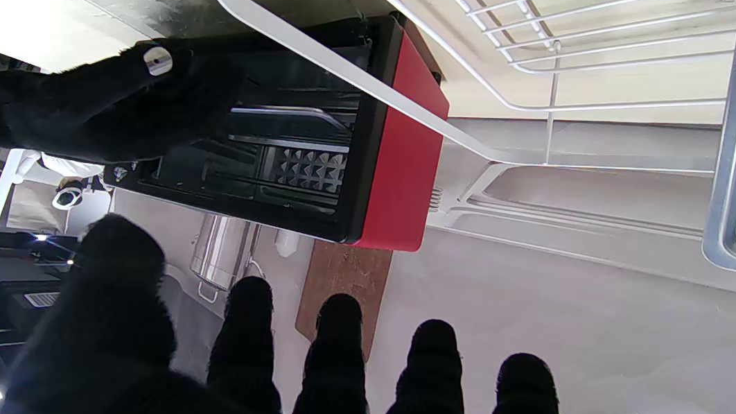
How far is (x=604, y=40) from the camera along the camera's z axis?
0.938 ft

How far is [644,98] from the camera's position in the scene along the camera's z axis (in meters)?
0.358

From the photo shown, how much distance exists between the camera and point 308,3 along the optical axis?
0.316 meters

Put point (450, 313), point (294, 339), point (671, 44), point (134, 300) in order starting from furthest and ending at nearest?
1. point (294, 339)
2. point (450, 313)
3. point (671, 44)
4. point (134, 300)

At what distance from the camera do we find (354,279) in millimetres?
594

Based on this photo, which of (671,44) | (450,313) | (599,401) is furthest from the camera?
(450,313)

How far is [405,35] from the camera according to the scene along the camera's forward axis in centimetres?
29.1

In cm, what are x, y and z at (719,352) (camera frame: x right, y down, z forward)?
(36.3, 15.1, 41.1)

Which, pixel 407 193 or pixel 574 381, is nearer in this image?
pixel 407 193

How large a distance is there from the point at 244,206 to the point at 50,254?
4235 millimetres

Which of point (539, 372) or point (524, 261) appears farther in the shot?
point (524, 261)

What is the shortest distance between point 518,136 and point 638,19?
0.819 feet

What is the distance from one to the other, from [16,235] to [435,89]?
4.475 meters

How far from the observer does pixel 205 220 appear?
0.830m

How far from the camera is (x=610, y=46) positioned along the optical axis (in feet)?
0.953

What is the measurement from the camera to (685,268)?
43.5 centimetres

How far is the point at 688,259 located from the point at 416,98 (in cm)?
36.2

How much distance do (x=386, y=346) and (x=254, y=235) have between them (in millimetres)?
332

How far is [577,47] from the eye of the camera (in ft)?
0.981

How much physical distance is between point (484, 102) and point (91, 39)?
507 mm

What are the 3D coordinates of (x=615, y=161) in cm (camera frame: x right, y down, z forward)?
(19.5, -3.6, 31.0)

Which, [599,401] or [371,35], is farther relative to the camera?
[599,401]

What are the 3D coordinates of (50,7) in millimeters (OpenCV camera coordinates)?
(-366, -229, 406)
